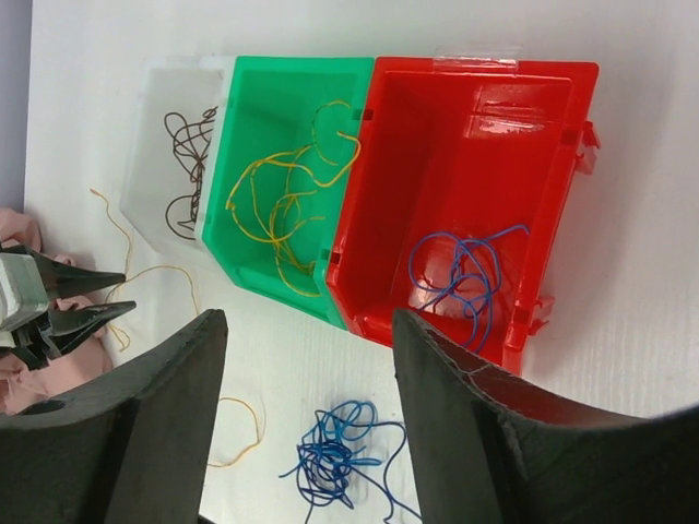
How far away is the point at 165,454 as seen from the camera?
85 mm

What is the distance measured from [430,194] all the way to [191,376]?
265mm

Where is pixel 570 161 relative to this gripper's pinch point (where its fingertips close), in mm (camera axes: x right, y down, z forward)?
(116, -64, 78)

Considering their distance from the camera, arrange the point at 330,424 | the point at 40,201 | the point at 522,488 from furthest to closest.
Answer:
the point at 40,201, the point at 330,424, the point at 522,488

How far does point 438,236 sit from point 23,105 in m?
0.744

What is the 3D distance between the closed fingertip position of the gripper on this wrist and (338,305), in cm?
15.9

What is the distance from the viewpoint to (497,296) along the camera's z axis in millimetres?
313

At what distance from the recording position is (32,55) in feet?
2.245

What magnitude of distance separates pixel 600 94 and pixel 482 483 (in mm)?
285

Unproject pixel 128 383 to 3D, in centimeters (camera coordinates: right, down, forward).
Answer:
(-4.1, 2.2, 8.3)

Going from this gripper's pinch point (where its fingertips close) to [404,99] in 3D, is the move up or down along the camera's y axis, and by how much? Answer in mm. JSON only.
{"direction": "up", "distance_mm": 117}

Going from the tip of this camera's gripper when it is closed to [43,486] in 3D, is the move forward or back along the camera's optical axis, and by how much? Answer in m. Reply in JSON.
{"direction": "back", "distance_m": 0.097}

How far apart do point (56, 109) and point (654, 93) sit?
70.4 cm

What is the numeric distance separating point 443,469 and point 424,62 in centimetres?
22.8

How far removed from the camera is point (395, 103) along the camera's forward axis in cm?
28.7

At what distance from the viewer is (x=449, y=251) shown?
333 millimetres

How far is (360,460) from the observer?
363mm

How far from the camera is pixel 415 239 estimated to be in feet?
1.133

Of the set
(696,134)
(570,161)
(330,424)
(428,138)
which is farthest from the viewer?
(330,424)

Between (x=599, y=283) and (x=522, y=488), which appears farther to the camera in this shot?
(x=599, y=283)

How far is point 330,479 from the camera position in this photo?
0.357 meters

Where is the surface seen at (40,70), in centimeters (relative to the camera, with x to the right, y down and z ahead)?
(-46.3, -28.8, 66.8)

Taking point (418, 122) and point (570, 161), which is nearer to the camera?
point (570, 161)

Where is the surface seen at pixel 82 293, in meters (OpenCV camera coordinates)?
(-0.237, 0.028, 0.399)

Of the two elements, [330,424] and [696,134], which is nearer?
[696,134]

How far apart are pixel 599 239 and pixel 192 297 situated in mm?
366

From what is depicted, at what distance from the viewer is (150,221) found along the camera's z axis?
43.5 cm
